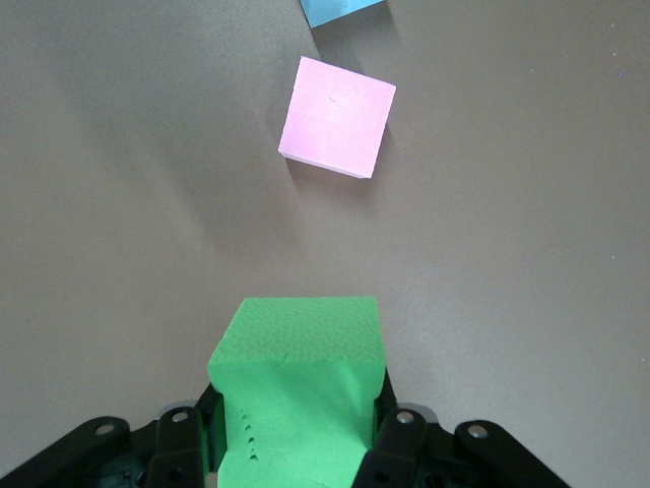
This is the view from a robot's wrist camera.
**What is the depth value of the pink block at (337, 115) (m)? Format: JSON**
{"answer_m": 0.25}

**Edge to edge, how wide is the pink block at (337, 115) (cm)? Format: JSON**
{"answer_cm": 6}

